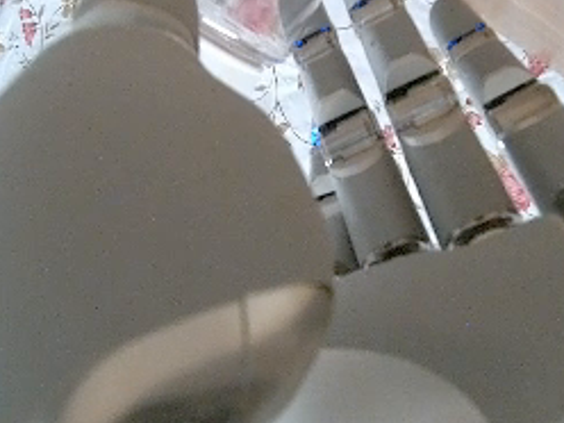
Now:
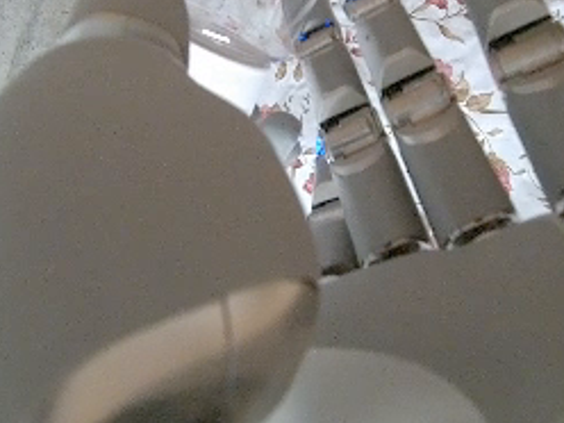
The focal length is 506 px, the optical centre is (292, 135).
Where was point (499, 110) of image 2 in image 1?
hidden
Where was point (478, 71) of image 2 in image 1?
out of view
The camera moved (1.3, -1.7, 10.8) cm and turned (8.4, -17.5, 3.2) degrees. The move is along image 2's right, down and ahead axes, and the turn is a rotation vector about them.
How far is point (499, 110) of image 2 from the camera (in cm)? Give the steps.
Match in image 1: hidden, so can't triangulate
Depth ≈ 53.7 cm
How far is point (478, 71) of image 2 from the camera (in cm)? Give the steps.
Match in image 1: out of view, so can't triangulate
Depth ≈ 55.1 cm
